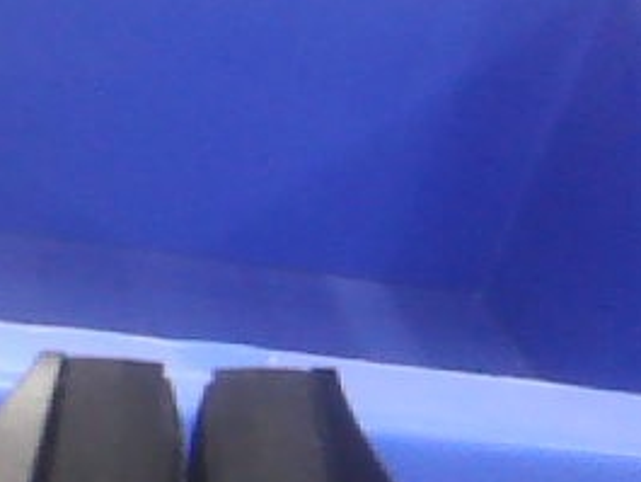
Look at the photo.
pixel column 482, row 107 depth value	52.9 cm
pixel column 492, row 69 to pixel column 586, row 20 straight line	4.3 cm
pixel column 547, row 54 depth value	52.7 cm
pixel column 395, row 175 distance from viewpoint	52.9 cm
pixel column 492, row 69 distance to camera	52.3 cm
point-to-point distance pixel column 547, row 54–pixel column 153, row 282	19.5 cm
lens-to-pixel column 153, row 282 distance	49.7 cm
